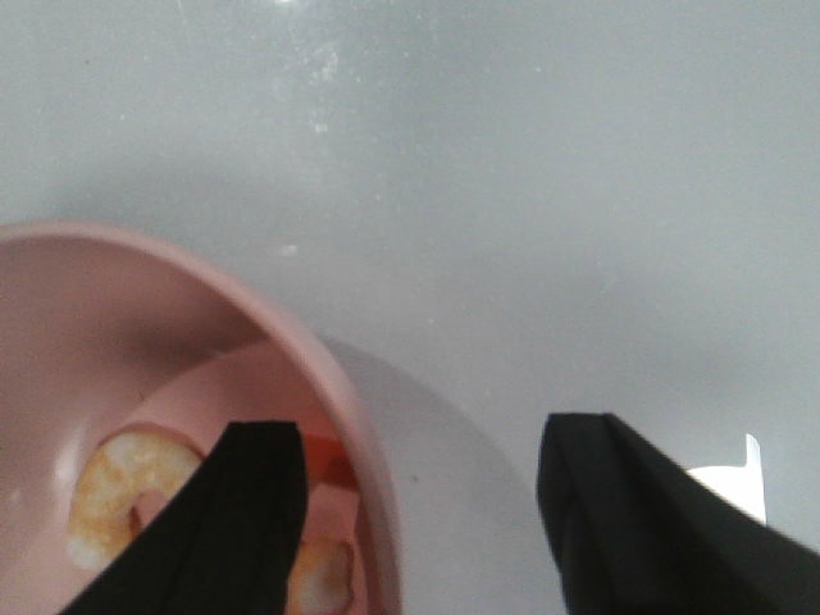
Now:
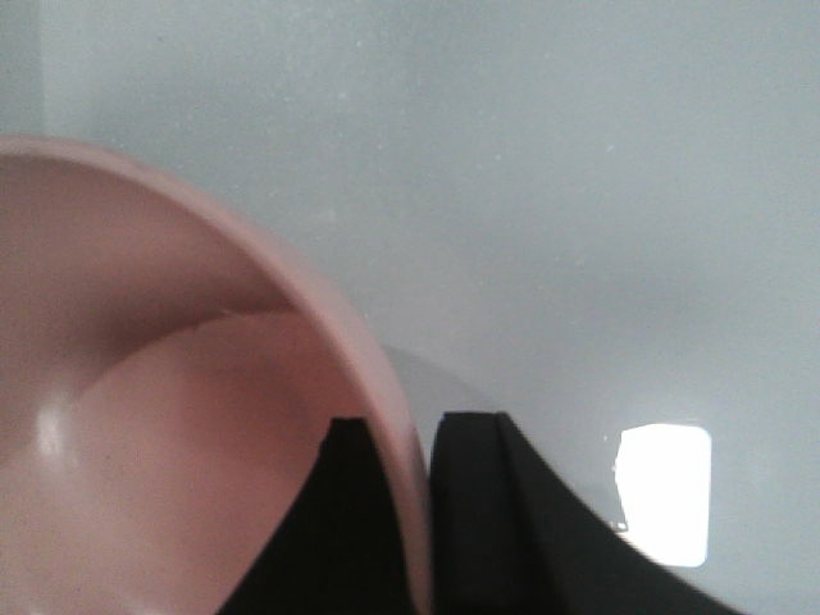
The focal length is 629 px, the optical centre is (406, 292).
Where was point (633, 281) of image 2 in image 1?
[593, 248]
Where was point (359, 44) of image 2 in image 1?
[280, 45]
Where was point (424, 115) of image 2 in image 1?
[354, 107]
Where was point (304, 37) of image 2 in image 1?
[225, 47]
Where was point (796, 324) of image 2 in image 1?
[775, 270]
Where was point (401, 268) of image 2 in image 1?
[350, 268]
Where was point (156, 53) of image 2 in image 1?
[83, 85]
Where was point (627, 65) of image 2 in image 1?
[554, 25]
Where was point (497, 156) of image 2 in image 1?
[434, 138]
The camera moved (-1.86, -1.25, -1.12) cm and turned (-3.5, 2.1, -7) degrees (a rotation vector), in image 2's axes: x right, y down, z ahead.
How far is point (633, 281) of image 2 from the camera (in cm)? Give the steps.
Same point in image 1: (593, 248)
Lens distortion: small
With the camera's turn undone = (593, 248) rotated by (3.5, -2.1, 7) degrees = (575, 232)
Shift in x = 575 - 633 = -58 px
Pixels from centre = 575 - 406 = 169 px
Depth = (focal length * move right - pixels from centre * move ahead) / shift = (629 * (-1.86) - 169 * (-1.12)) / (-58) = (-1169.94 - (-189.28)) / (-58) = -980.66 / (-58) = 16.9 cm
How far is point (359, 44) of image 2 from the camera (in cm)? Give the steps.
Same point in image 1: (280, 45)
Lens distortion: small
With the camera's turn undone = (280, 45) rotated by (3.5, -2.1, 7) degrees = (287, -18)
Shift in x = 287 - 359 = -72 px
Pixels from centre = 287 - 406 = -119 px
Depth = (focal length * move right - pixels from centre * move ahead) / shift = (629 * (-1.86) - (-119) * (-1.12)) / (-72) = (-1169.94 - 133.28) / (-72) = -1303.22 / (-72) = 18.1 cm
